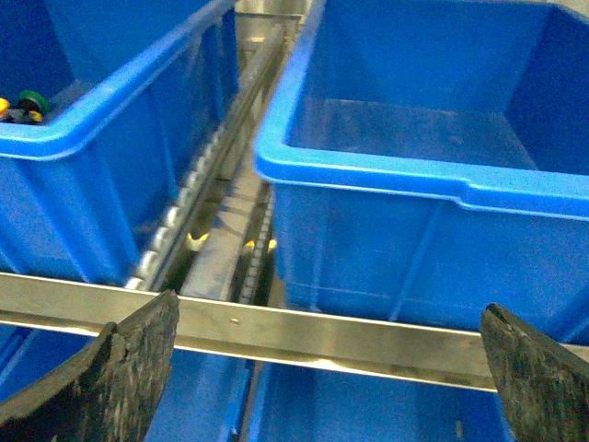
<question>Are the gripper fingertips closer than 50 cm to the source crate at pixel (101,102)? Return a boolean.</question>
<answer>true</answer>
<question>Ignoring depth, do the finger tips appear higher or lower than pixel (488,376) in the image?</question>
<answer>higher</answer>
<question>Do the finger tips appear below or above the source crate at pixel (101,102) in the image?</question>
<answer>below</answer>
